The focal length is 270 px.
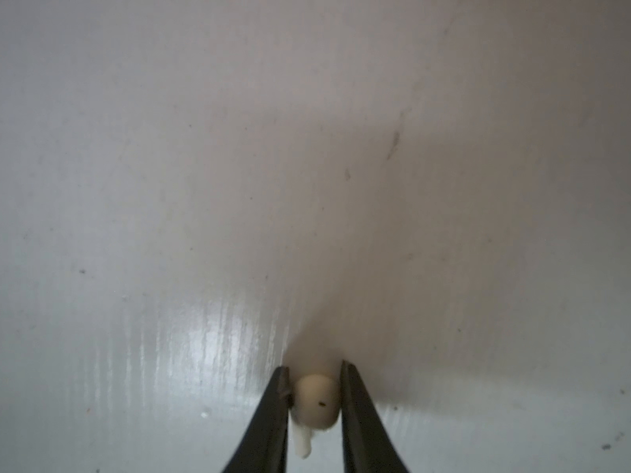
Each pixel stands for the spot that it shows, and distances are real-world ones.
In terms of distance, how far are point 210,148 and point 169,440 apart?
10.2cm

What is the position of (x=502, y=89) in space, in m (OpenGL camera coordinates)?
(0.058, 0.043, -0.083)

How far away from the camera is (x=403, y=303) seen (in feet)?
0.31

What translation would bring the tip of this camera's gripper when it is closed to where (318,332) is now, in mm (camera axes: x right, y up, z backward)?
(2, 16, -1)

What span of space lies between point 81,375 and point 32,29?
106 mm

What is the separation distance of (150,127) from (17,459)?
0.419ft

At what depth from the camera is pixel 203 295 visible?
9.2 cm

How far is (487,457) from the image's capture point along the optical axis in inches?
4.13

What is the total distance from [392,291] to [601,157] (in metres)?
0.08

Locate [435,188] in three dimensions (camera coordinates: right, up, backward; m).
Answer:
(0.040, 0.015, -0.088)

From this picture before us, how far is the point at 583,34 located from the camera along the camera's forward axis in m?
0.08

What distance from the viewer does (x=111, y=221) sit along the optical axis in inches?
3.36

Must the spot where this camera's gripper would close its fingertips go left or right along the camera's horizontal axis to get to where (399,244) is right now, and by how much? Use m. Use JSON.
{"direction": "right", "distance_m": 0.030}

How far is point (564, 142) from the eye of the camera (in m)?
0.09

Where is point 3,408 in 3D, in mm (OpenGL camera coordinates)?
(-114, -59, -96)

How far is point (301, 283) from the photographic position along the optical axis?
93 mm

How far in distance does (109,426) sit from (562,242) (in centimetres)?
17.3

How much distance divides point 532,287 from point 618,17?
0.266 ft

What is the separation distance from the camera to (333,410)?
8.9 cm

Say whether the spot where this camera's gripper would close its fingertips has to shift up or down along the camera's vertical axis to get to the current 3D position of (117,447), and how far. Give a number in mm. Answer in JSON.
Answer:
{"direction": "down", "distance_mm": 25}

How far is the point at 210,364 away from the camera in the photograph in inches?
3.81

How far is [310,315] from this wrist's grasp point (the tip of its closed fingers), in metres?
0.02
